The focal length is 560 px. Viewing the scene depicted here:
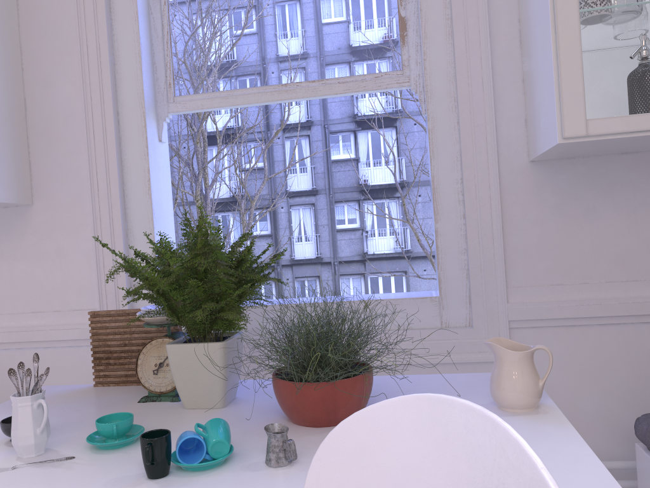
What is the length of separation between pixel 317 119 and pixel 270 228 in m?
1.12

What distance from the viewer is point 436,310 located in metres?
1.93

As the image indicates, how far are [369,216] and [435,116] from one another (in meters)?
3.36

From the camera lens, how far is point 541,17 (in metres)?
1.54

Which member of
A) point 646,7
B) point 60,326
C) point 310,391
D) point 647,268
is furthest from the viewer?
point 60,326

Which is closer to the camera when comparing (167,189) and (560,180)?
(560,180)

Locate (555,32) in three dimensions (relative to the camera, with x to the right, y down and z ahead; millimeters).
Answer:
(594, -543, 1449)

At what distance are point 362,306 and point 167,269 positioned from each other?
807 millimetres

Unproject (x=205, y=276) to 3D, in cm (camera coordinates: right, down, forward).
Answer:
(-31, 8, 144)

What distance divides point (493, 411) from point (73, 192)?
5.45 feet

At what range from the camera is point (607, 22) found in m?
1.42

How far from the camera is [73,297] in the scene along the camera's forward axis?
2.11 metres

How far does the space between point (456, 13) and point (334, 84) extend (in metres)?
0.48

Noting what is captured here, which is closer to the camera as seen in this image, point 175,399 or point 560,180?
point 175,399

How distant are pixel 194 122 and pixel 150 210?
1824mm

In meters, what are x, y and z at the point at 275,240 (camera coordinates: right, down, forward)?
(-0.48, -0.03, 5.42)

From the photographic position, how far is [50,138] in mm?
2108

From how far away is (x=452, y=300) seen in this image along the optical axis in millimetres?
1922

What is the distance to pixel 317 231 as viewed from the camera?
535 centimetres

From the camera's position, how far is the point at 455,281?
75.6 inches

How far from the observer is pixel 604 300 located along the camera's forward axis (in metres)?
1.79

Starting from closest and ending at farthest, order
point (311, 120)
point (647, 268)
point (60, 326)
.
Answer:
point (647, 268)
point (60, 326)
point (311, 120)
